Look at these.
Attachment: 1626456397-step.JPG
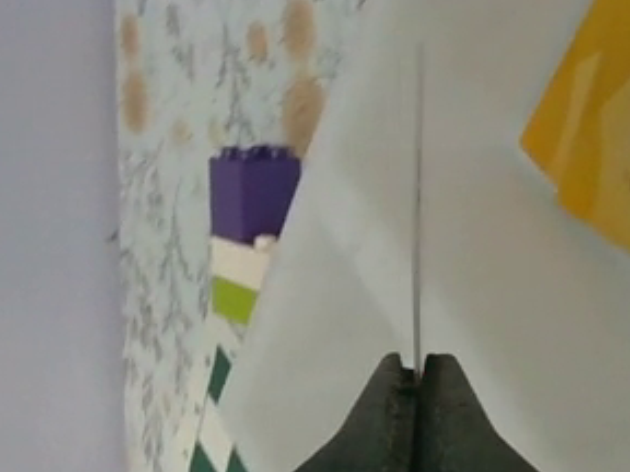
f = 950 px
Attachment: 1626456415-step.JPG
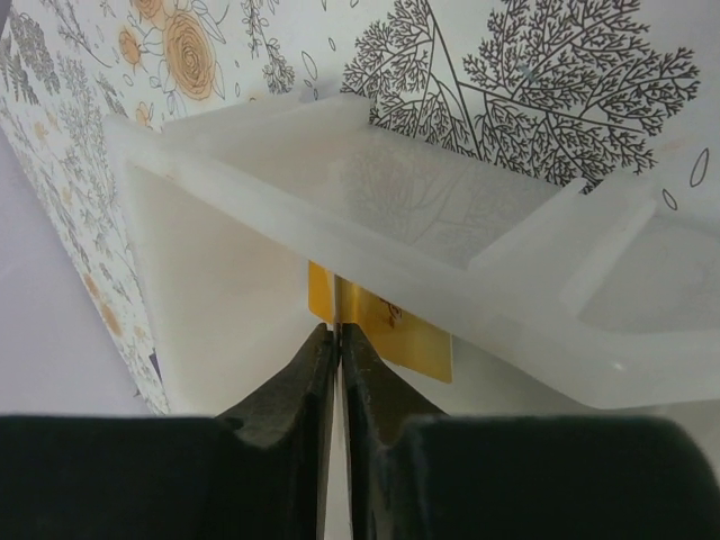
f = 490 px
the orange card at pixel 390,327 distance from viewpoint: 19.3 centimeters
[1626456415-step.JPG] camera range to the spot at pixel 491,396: 18.2 centimeters
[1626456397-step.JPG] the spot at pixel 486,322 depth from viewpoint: 25.6 centimeters
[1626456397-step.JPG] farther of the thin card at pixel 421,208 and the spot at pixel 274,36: the spot at pixel 274,36
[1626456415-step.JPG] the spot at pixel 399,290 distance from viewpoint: 8.3 centimeters
